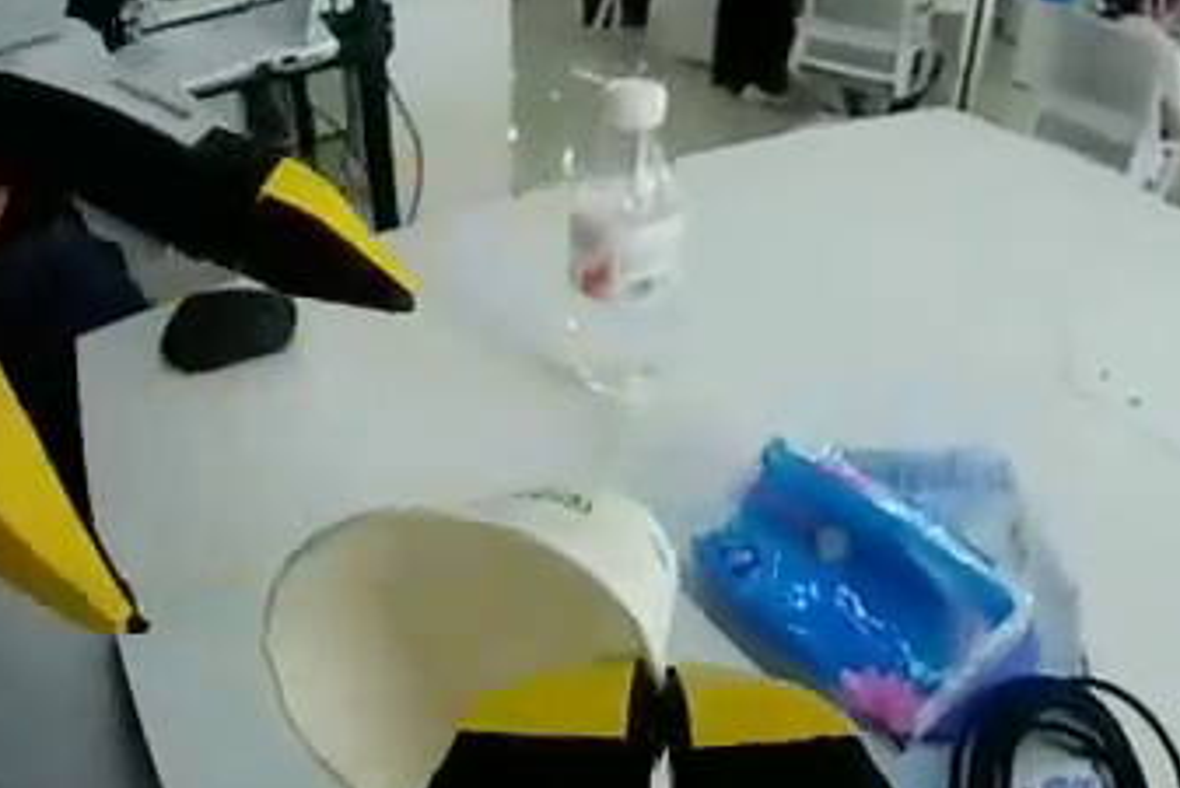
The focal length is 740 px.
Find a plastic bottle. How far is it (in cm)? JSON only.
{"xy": [628, 222], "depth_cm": 36.6}
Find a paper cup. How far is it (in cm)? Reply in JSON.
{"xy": [404, 614], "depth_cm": 12.3}
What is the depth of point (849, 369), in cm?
46.9
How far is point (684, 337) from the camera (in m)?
0.485
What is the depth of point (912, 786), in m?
0.223
